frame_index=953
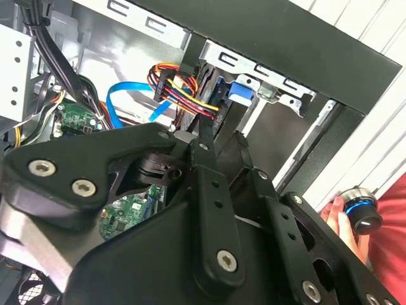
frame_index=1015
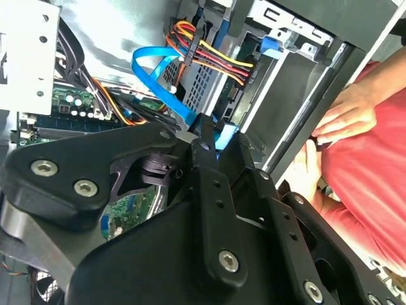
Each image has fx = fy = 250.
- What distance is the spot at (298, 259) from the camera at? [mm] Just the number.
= 73
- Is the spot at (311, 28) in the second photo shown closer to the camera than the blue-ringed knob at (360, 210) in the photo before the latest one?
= yes
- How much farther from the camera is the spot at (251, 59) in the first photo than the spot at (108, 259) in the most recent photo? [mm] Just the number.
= 99
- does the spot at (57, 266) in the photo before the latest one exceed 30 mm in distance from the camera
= yes
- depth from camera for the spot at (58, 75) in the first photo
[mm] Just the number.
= 196
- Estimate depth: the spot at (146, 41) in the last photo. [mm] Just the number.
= 301
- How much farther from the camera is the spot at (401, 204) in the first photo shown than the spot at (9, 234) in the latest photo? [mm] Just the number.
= 405
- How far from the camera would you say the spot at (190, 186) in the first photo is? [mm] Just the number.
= 94
